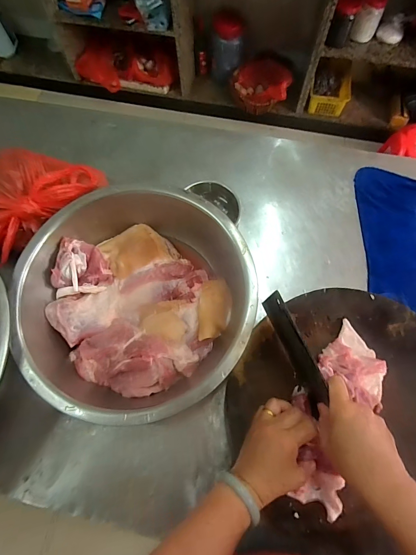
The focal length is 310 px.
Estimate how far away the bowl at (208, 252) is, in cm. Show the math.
Endpoints: (9, 302), (258, 302)
Real size ≈ 41.0 cm
Size in pixels = 258 - 9 = 249 px
Distance = focal length × real size / size in pixels = 310 × 41.0 / 249 = 51.0 cm
